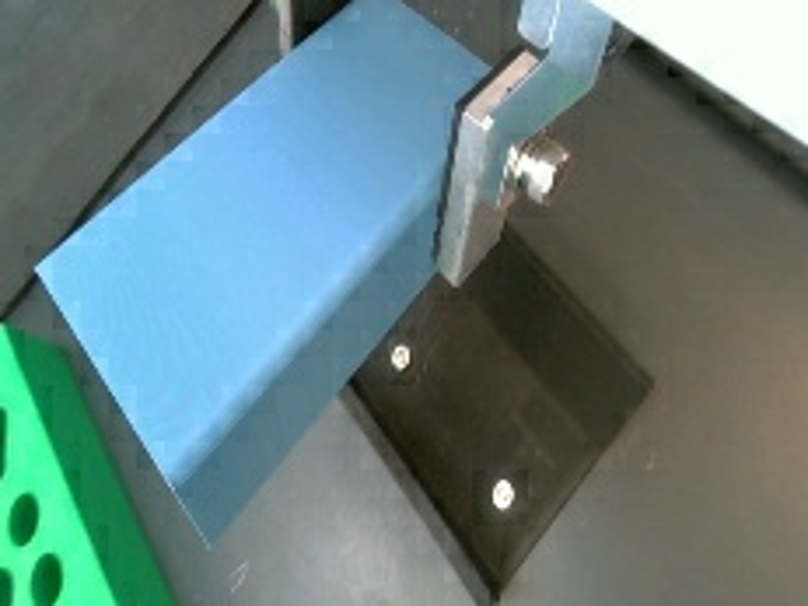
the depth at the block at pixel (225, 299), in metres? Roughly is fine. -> 0.11 m
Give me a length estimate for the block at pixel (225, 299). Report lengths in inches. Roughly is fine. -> 4 in
